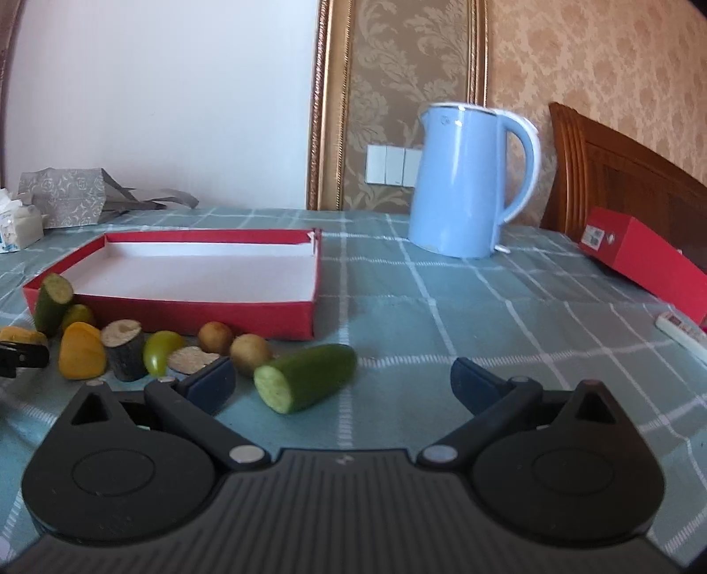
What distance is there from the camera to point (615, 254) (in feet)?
1.33

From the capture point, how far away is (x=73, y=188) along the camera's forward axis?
0.50 meters

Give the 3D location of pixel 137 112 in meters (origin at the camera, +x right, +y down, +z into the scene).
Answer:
(-0.584, -0.478, 0.718)

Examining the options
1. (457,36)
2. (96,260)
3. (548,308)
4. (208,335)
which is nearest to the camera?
(208,335)

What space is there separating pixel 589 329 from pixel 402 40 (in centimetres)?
70.4

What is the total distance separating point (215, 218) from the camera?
1.944ft

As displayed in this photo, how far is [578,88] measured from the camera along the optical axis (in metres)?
0.68

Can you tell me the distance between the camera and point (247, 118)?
0.75m

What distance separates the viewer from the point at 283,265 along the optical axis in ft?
1.27

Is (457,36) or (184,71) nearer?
(457,36)

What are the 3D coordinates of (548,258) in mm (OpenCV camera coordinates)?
(365, -40, 504)

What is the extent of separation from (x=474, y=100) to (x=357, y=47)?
0.997 ft

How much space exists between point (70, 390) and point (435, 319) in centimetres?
32.1

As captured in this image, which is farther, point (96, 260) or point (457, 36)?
point (457, 36)

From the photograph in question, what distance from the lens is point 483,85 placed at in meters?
0.65

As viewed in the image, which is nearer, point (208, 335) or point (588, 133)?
point (208, 335)

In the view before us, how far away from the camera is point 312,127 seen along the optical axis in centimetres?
68.1

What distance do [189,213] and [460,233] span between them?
20.75 inches

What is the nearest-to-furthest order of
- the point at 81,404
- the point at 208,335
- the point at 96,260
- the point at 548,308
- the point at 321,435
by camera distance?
the point at 81,404 → the point at 321,435 → the point at 208,335 → the point at 548,308 → the point at 96,260

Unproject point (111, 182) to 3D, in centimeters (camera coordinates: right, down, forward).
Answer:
(-47.9, -20.4, 54.0)

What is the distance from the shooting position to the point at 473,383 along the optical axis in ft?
0.36

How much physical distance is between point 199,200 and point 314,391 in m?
0.79

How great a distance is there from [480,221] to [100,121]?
1051 mm
